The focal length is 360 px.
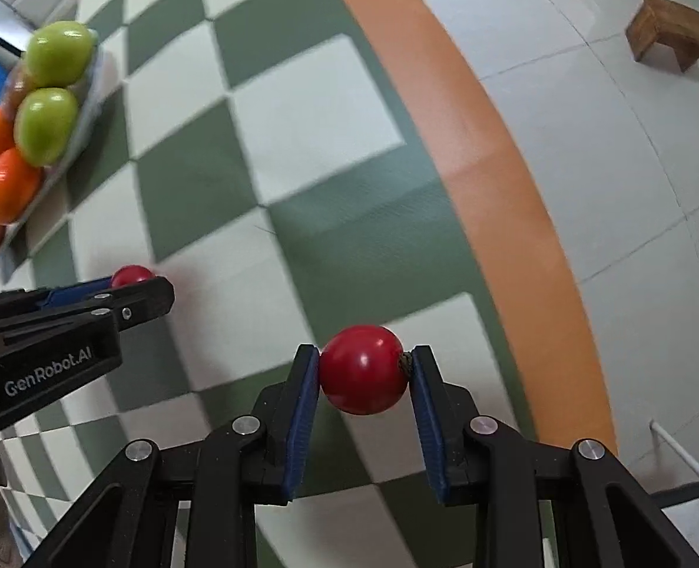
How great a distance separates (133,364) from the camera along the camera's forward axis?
0.20 m

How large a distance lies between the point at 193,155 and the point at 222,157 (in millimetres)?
22

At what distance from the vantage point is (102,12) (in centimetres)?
21.9

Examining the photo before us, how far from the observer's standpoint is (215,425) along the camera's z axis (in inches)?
7.24

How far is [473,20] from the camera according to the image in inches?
31.78

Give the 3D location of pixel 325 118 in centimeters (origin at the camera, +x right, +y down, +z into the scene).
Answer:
(-1.2, -8.2, 16.7)

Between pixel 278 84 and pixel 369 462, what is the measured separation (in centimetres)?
20.2

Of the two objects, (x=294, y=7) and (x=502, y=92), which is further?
(x=502, y=92)

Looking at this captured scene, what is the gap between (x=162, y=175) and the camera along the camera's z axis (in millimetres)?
191

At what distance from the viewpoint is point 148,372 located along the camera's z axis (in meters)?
0.20

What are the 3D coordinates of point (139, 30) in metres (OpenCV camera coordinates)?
(-0.173, -0.200, 0.202)

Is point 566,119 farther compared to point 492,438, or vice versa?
point 566,119

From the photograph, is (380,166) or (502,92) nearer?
(380,166)

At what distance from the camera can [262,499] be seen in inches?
2.59

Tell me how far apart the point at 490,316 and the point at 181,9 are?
0.29m

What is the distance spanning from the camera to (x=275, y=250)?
0.570 ft

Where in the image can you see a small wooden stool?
[672, 31]

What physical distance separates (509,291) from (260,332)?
0.12 m
